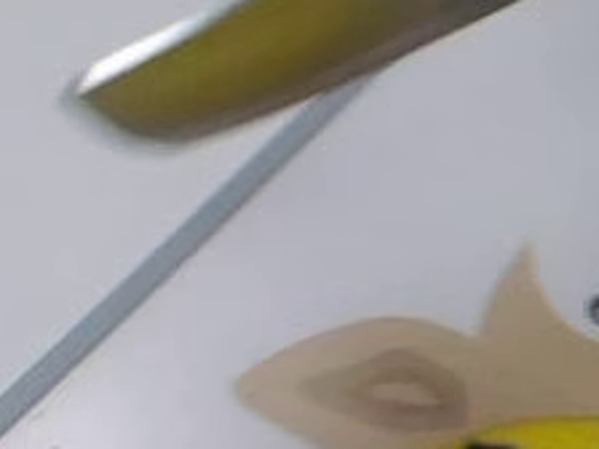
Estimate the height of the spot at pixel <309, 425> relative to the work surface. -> Roughly 0.0 inches.
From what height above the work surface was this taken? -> Roughly 12.8 inches.
